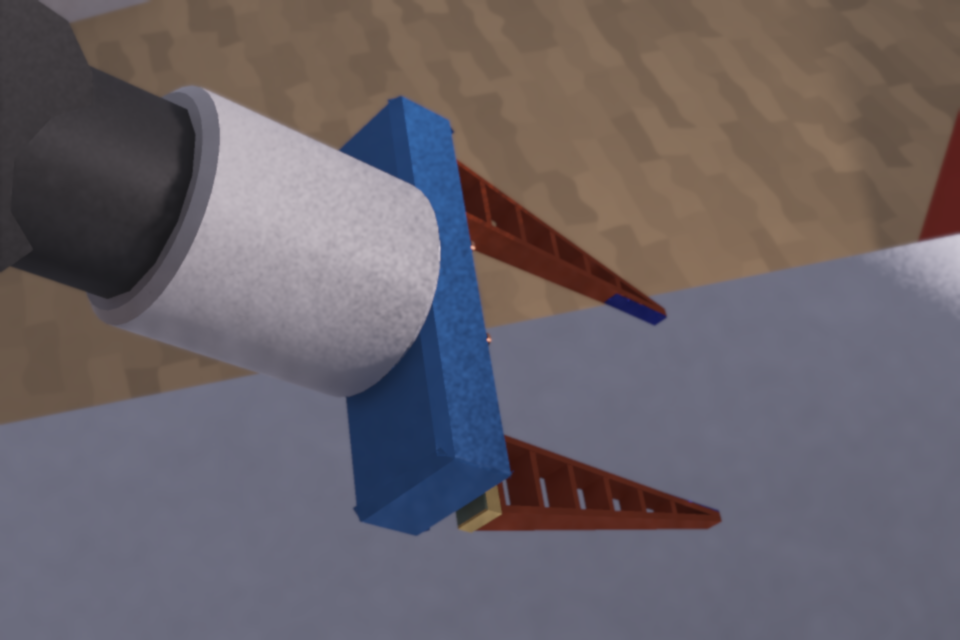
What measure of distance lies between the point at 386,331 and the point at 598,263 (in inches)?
5.56

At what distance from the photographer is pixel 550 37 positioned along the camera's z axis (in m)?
2.791

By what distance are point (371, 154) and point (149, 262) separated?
4.20 inches

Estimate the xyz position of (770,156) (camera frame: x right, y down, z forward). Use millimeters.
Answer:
(542, -305, 2494)

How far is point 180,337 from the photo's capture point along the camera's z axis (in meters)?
0.339

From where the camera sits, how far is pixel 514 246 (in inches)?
17.54

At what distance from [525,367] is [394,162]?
18.96 inches

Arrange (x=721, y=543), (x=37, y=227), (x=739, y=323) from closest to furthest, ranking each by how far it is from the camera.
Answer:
(x=37, y=227), (x=721, y=543), (x=739, y=323)

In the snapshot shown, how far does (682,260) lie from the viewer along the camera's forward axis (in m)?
2.268

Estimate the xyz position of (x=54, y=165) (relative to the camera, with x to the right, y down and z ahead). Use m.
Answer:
(-0.095, -0.035, 0.300)

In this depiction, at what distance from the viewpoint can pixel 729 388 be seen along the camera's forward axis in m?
0.860

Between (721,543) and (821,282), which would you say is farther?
(821,282)

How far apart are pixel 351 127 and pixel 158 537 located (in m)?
1.841

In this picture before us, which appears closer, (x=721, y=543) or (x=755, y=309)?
(x=721, y=543)

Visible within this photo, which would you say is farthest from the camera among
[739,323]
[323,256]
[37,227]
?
[739,323]

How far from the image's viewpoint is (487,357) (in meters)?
0.373

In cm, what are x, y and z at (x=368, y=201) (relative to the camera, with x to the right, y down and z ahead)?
(-2.9, -3.1, 35.1)

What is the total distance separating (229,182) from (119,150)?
0.088 feet

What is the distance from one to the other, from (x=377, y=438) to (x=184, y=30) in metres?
2.571

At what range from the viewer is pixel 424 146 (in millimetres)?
407

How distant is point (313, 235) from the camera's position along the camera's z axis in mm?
335

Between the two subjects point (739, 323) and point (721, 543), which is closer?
point (721, 543)

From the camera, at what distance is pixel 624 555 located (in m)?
0.761
